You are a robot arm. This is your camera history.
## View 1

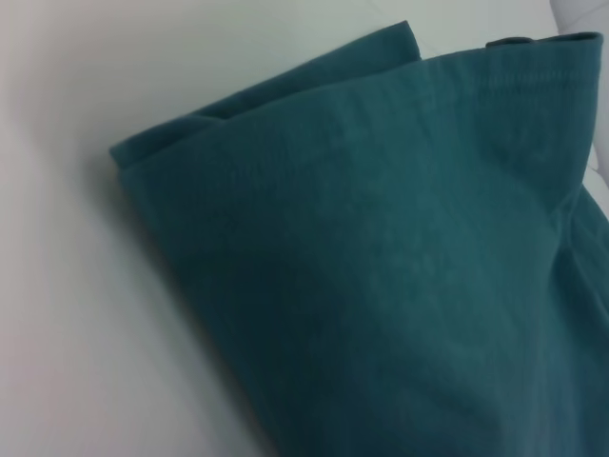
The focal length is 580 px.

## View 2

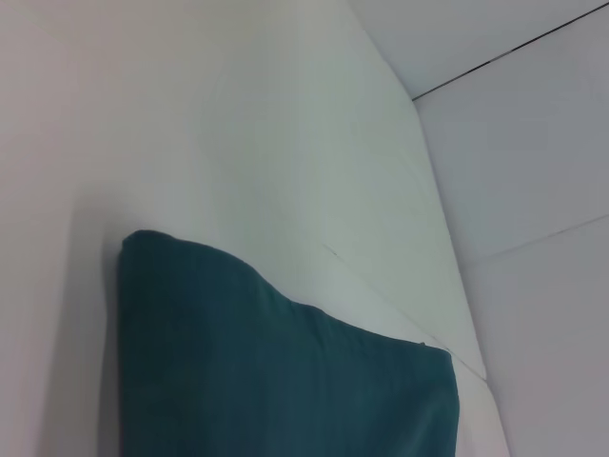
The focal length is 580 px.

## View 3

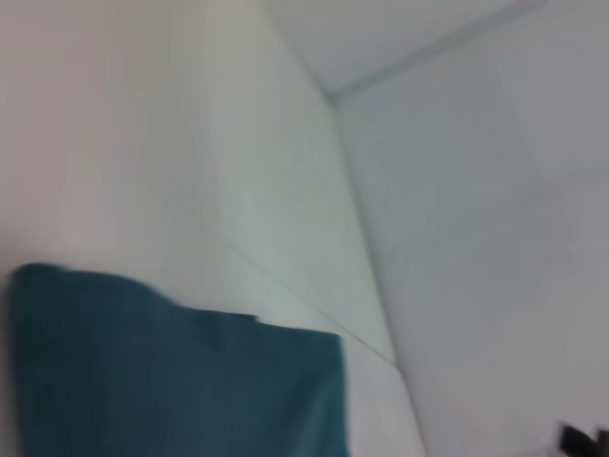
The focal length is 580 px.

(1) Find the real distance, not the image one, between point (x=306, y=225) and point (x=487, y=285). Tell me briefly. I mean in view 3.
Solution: Around 0.343 m.
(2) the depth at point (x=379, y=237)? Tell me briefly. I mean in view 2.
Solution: Approximately 0.652 m.
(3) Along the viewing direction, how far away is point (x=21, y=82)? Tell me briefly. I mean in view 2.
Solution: 0.271 m from the camera.
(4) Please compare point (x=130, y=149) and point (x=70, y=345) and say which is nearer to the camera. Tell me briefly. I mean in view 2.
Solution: Closer: point (x=70, y=345)
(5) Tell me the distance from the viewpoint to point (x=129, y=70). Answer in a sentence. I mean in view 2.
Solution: The depth is 0.348 m.
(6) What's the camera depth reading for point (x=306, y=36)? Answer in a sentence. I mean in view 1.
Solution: It's roughly 0.283 m from the lens.
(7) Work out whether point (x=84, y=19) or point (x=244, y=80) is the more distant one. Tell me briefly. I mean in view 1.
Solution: point (x=244, y=80)
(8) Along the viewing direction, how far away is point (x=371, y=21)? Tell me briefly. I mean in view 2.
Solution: Somewhere near 1.002 m.
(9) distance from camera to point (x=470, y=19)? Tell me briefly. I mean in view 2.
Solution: About 1.015 m.
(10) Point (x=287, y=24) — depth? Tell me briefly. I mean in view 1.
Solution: Approximately 0.274 m.
